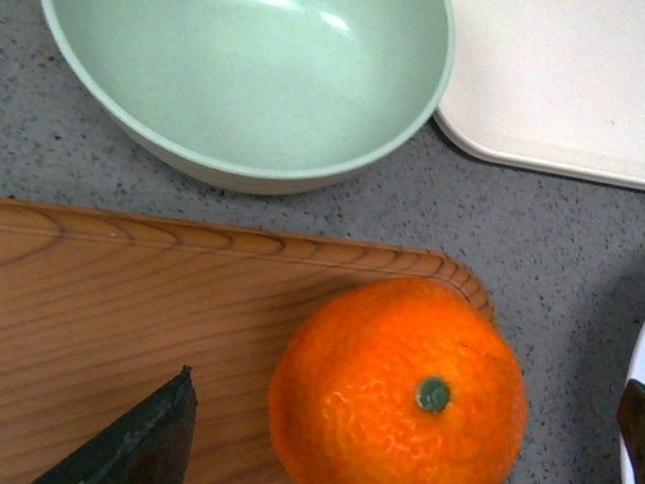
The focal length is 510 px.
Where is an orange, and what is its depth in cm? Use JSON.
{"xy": [397, 400], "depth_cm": 12.2}
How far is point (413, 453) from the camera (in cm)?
12.0
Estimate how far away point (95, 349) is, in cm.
17.2
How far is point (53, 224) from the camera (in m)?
0.178
